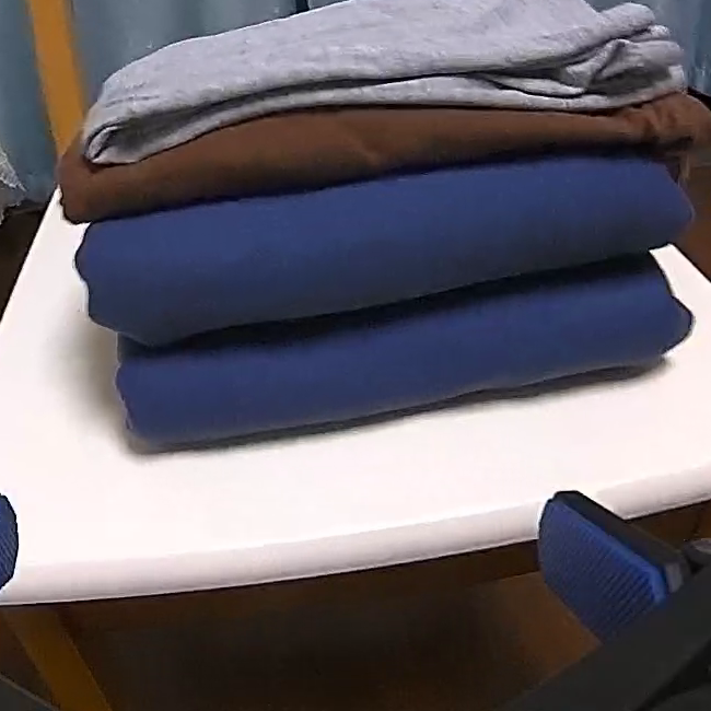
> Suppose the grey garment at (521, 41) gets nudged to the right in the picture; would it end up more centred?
No.
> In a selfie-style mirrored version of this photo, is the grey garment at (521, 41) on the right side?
No.
